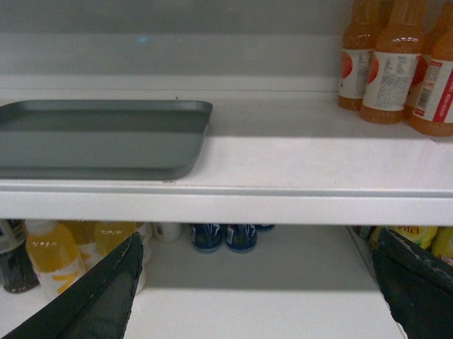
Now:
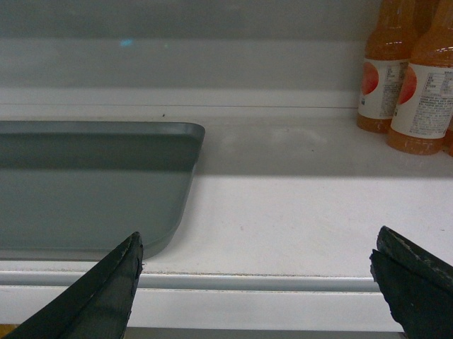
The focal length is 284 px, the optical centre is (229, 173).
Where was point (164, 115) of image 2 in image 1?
[177, 98]
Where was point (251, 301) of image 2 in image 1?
[248, 203]
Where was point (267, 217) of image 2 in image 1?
[260, 159]
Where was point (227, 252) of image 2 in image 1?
[231, 176]
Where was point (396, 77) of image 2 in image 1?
[366, 63]
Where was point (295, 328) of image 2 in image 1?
[277, 221]
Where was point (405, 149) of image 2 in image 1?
[372, 120]
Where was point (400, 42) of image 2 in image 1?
[368, 34]
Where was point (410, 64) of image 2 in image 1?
[374, 52]
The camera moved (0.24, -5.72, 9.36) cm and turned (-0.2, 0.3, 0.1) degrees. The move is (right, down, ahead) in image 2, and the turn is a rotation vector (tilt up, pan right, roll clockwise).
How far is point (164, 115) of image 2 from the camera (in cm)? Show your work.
In image 1: (177, 98)
Lens distortion: small
Without the rotation = (177, 98) rotated by (0.2, -0.3, -0.1) degrees = (175, 97)
Disparity in y = 97 - 115 = -18 px
Pixels from centre = 97 - 173 = -76 px
Depth = (focal length * move down - pixels from centre * move ahead) / disparity = (284 * (-5.72) - (-76) * 9.36) / (-18) = (-1624.48 - (-711.36)) / (-18) = -913.12 / (-18) = 50.7 cm
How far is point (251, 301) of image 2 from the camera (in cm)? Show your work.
In image 1: (248, 203)
Lens distortion: small
Without the rotation = (248, 203) rotated by (0.2, -0.3, -0.1) degrees = (247, 202)
Disparity in y = 202 - 301 = -99 px
Pixels from centre = 202 - 173 = 29 px
Depth = (focal length * move down - pixels from centre * move ahead) / disparity = (284 * (-5.72) - 29 * 9.36) / (-99) = (-1624.48 - 271.44) / (-99) = -1895.92 / (-99) = 19.2 cm
